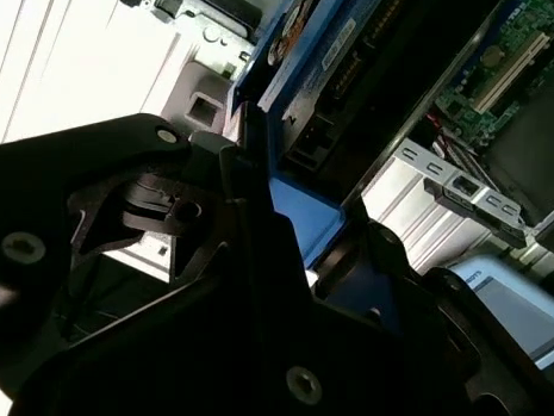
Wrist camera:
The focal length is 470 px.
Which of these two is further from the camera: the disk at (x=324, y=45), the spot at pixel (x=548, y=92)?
the spot at pixel (x=548, y=92)
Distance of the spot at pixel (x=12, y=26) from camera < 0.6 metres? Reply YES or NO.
YES
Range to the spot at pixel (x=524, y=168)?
0.421 metres
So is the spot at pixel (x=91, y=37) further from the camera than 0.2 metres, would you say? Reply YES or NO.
YES
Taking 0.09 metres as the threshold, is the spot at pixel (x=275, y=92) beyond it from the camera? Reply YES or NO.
YES
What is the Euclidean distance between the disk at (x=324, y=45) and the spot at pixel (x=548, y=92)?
0.389 metres
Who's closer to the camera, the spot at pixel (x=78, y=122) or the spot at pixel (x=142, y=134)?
the spot at pixel (x=142, y=134)
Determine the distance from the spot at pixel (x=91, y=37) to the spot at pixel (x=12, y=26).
0.077 metres
